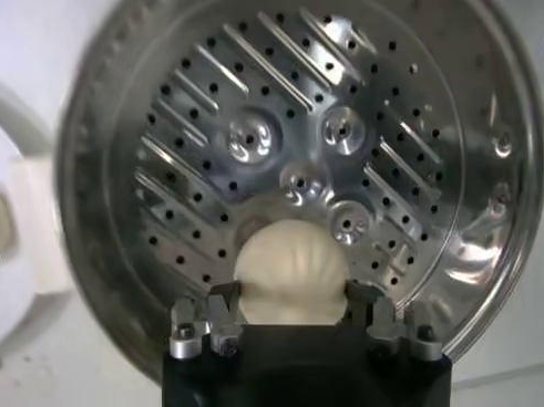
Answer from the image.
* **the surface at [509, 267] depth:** 24 centimetres.
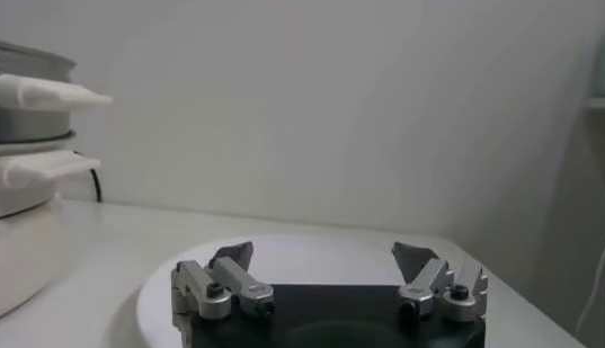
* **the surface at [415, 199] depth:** 68 centimetres.
